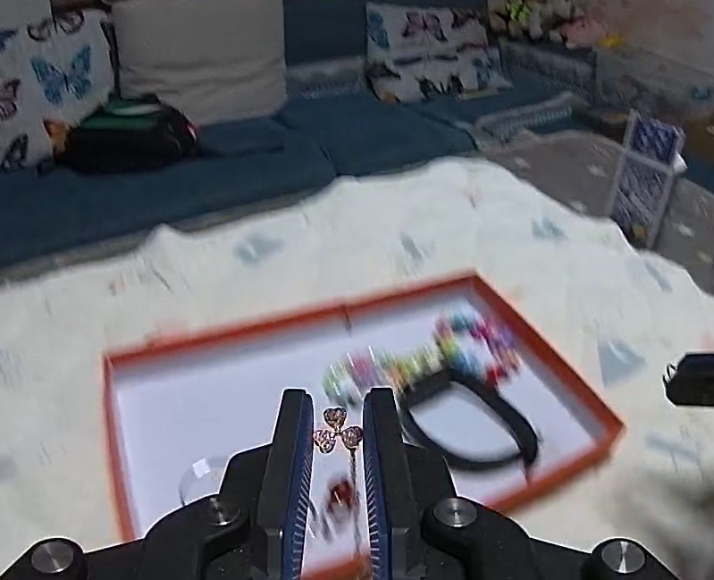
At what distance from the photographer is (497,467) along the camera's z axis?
327 millimetres

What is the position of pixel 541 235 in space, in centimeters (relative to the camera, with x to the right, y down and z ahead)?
(19.1, -5.5, 54.5)

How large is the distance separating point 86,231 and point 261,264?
0.870m

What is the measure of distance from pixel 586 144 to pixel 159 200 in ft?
3.248

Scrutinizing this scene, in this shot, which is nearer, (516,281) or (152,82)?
(516,281)

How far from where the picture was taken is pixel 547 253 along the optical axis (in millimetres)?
519

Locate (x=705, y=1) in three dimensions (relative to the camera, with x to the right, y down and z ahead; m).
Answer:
(1.310, -1.045, 1.531)

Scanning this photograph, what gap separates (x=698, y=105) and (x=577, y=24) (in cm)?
67.8

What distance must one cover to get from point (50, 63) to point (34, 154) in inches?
11.83

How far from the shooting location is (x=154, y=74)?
5.412 feet

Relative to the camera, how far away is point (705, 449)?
324mm

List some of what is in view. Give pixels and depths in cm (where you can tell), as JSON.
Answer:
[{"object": "blue sofa", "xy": [182, 172], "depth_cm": 142.0}, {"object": "tray", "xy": [596, 425], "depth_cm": 34.4}, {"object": "small clover-pendant necklace", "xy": [339, 432]}]

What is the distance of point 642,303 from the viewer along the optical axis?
45.2cm

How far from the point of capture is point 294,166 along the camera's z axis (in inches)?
57.66

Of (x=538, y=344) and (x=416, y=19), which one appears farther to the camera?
(x=416, y=19)

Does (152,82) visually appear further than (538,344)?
Yes

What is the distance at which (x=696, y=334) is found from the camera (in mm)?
419

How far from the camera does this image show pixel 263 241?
524 millimetres
